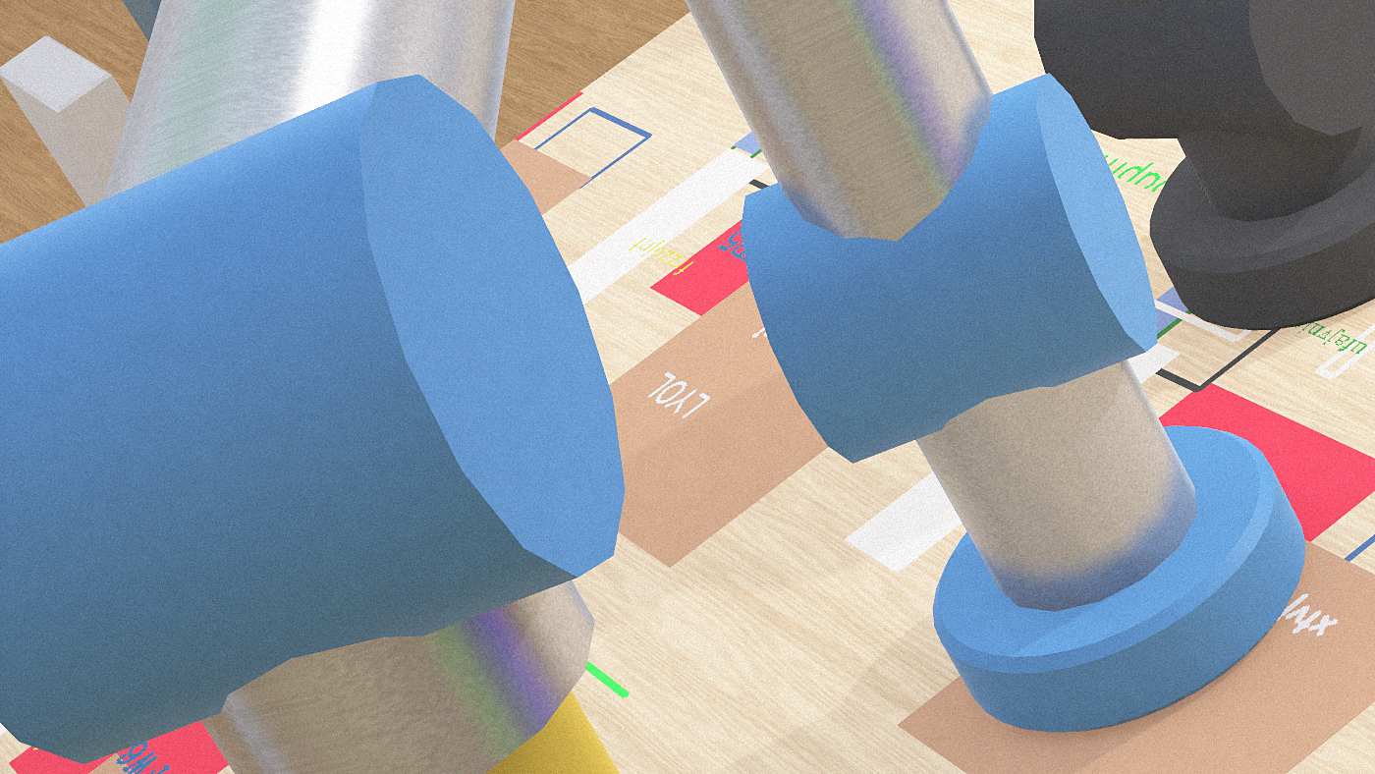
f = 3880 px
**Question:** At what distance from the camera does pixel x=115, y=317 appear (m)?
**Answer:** Close to 0.69 meters.

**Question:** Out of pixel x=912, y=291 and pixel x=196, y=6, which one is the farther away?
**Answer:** It's pixel x=912, y=291.

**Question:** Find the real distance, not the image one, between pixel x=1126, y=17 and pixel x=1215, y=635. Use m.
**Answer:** It comes to 0.26 meters.

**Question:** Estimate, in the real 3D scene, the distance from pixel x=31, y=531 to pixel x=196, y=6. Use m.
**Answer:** roughly 0.15 meters

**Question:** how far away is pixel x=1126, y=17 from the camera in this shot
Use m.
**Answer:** Maybe 1.44 meters.

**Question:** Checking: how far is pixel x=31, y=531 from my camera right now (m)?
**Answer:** Estimated at 0.69 meters.

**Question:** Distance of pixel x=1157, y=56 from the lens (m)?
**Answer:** I'd estimate 1.43 meters.

